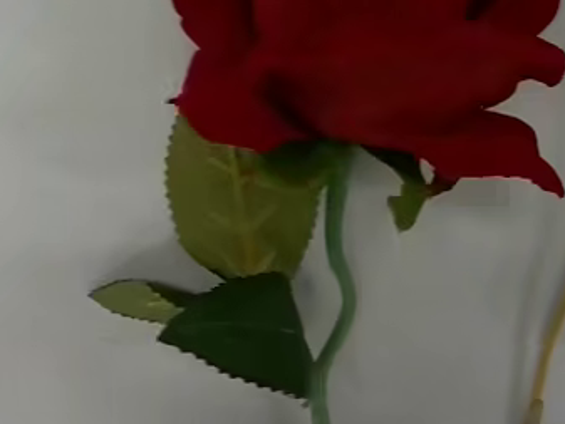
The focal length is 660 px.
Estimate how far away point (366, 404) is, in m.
0.208
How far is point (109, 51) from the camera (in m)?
0.183
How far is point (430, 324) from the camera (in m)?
0.200
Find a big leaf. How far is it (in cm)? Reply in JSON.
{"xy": [225, 210], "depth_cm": 19.1}
